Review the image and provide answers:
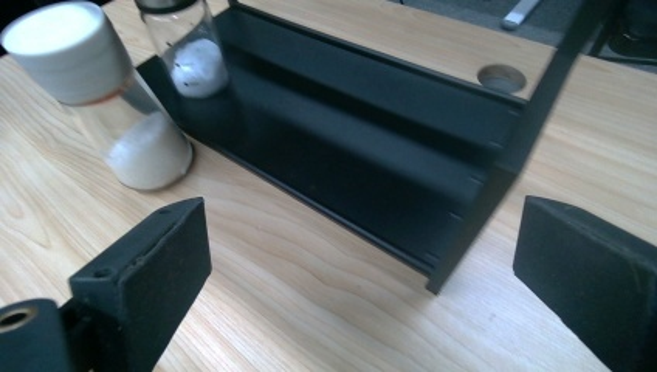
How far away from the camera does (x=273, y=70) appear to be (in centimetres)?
36.2

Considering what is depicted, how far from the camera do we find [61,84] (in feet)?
0.633

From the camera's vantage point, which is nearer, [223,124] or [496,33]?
[223,124]

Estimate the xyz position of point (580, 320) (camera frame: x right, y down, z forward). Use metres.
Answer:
(0.054, 0.028, 0.071)

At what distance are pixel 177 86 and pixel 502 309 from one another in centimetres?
33.6

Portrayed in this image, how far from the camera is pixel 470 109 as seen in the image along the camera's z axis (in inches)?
12.18

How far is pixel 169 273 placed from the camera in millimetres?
69

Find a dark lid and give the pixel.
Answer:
[165,3]

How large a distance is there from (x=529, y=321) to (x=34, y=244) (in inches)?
14.28

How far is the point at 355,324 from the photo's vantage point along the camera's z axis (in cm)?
21.3

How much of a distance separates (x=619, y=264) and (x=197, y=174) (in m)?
0.291

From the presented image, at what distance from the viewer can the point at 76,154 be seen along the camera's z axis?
32.2cm

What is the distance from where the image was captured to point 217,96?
1.118 ft

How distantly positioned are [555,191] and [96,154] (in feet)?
1.326

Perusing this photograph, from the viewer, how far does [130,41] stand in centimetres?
43.3

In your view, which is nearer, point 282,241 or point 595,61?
point 282,241

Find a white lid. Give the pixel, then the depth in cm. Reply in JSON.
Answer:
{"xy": [72, 59], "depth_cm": 18.6}

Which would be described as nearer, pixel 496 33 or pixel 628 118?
pixel 628 118

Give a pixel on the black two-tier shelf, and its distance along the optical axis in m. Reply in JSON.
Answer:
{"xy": [372, 146], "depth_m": 0.290}

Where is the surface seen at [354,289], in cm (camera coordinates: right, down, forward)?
(1.7, 6.9, 22.7)
